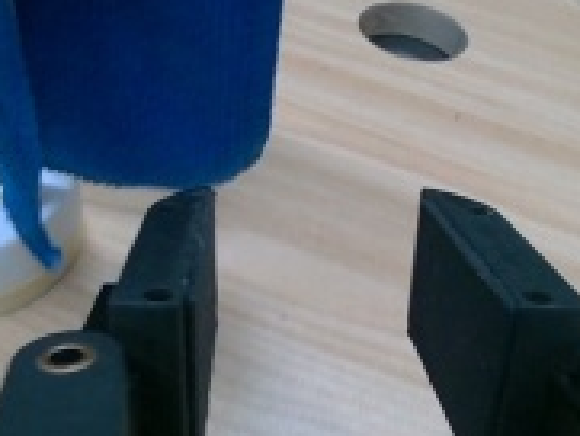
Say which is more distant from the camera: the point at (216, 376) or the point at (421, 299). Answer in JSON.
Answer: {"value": "point at (216, 376)"}
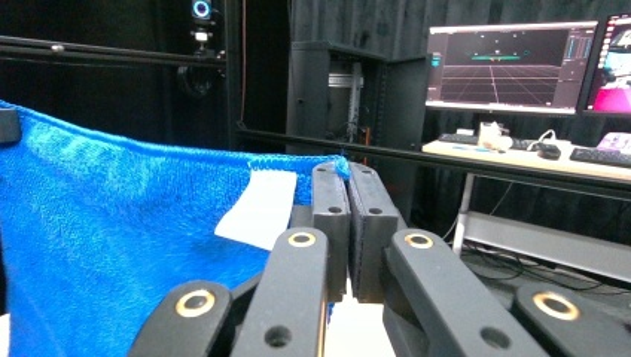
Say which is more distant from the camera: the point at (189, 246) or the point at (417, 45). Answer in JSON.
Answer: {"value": "point at (417, 45)"}
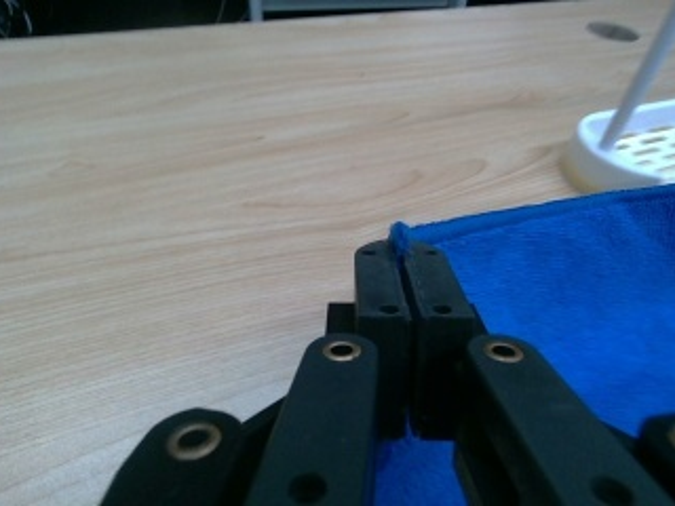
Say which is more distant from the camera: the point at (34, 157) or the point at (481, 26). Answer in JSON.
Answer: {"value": "point at (481, 26)"}
